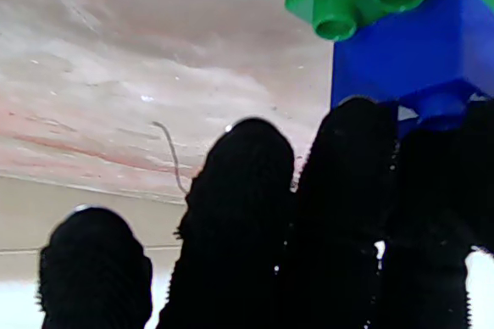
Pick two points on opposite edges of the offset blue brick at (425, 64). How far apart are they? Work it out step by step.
Physical size: about 2.6 cm
Edges: (406, 13), (449, 127)
Size in pixels = sqrt((449 - 406)^2 + (127 - 13)^2) = 122 px
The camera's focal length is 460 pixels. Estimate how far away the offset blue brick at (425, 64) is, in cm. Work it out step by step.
Distance from the camera = focal length * physical size / size in pixels = 460 * 2.6 / 122 = 9.8 cm
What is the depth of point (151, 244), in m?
0.427
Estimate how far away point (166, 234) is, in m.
0.434
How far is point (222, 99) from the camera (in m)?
0.199
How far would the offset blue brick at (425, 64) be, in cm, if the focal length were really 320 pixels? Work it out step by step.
Distance from the camera = focal length * physical size / size in pixels = 320 * 2.6 / 122 = 6.8 cm
